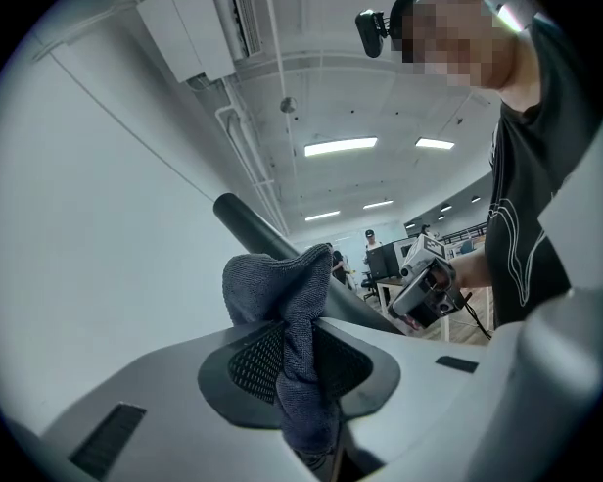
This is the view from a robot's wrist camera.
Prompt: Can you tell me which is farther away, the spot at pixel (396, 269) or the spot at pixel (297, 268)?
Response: spot at pixel (396, 269)

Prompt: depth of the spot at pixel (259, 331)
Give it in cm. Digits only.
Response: 8.1

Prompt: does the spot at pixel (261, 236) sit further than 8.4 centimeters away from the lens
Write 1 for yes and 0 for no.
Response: 1

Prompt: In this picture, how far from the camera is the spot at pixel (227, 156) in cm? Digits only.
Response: 227.3

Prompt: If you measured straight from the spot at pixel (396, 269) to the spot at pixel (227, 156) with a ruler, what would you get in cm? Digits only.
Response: 326.5

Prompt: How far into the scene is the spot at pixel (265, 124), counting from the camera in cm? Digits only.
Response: 217.5

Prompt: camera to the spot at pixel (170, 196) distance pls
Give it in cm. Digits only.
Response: 88.7

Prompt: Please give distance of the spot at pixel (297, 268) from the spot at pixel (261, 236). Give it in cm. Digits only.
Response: 9.0

